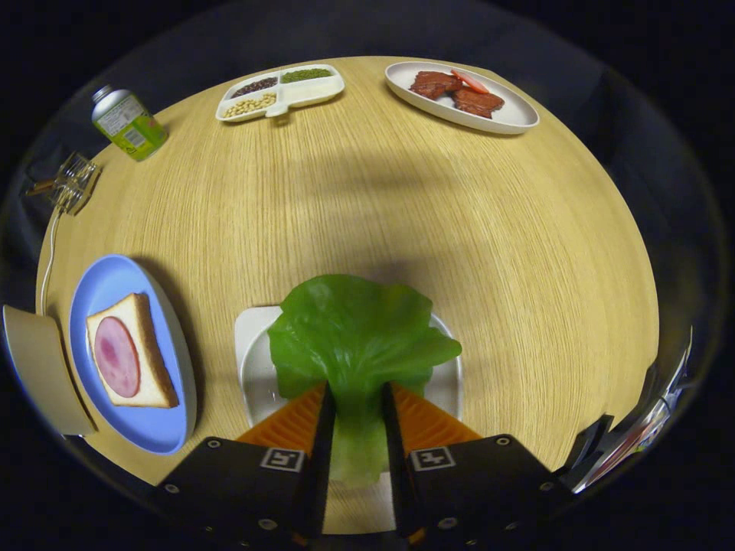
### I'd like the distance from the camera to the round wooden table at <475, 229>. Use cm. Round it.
Roughly 18 centimeters.

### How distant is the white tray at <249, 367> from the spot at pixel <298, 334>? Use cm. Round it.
They're about 5 centimeters apart.

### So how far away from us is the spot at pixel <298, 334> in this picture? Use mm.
That's 137 millimeters.

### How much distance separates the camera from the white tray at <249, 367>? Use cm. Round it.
Its depth is about 14 centimeters.

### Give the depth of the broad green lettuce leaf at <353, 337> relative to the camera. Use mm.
It's 133 millimeters away.

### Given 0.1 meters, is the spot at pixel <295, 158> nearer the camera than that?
nope

